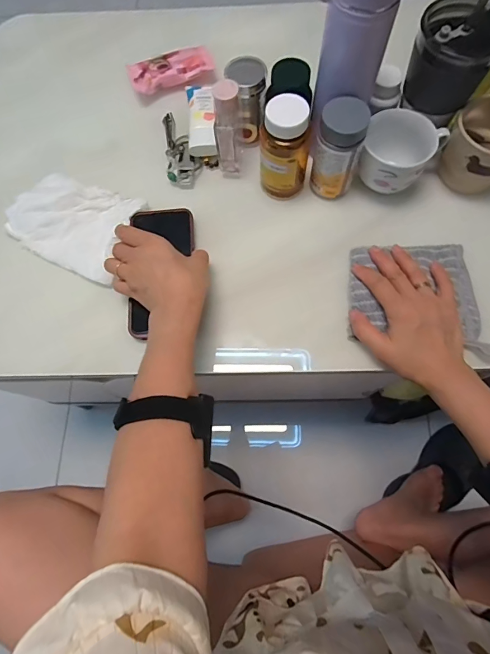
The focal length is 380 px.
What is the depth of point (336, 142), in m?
0.42
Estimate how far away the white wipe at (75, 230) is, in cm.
47.3
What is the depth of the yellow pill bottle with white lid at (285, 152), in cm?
43.8
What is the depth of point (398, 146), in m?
0.43
